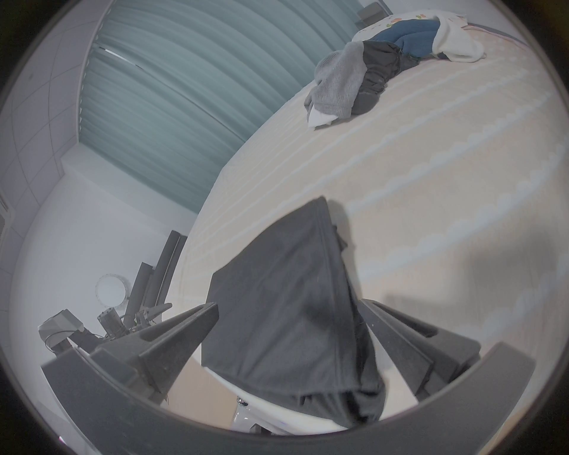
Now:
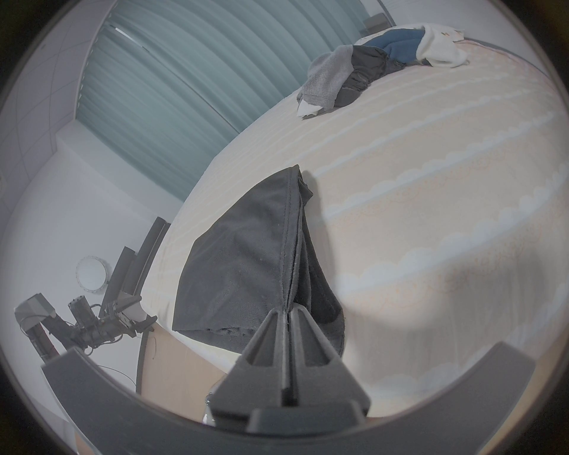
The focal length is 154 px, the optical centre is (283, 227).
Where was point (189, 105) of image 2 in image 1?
[191, 118]
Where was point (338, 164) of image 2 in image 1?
[372, 200]
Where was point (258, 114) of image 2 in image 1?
[262, 119]
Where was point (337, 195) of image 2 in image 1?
[377, 246]
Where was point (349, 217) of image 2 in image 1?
[394, 279]
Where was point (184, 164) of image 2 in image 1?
[193, 177]
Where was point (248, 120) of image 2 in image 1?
[252, 126]
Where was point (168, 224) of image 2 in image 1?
[183, 237]
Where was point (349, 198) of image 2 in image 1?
[391, 252]
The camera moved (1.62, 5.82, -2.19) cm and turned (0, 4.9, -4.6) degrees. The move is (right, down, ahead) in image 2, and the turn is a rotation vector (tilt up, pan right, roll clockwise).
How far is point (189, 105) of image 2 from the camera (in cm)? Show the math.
Same point in image 1: (191, 118)
Lens distortion: too large to triangulate
Depth by eye ≈ 116.1 cm
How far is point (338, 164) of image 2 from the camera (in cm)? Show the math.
Same point in image 1: (372, 200)
Lens distortion: too large to triangulate
Depth by eye ≈ 18.2 cm
